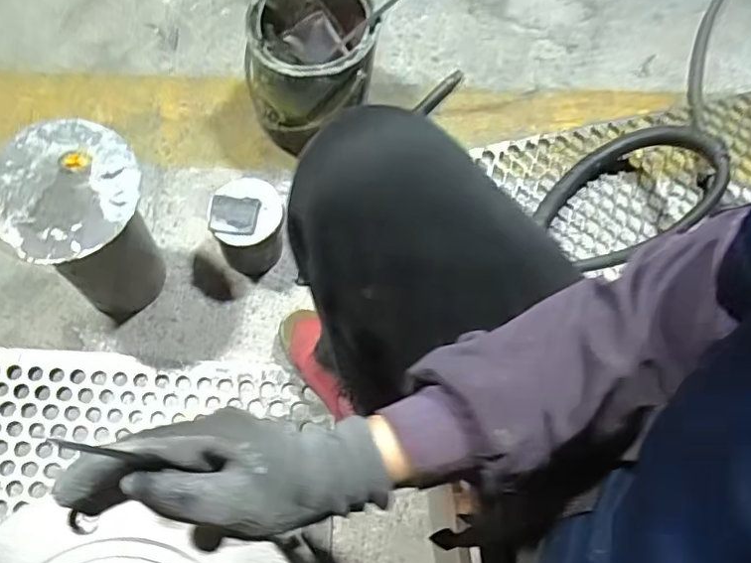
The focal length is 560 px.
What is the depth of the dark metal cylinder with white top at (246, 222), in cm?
70.7
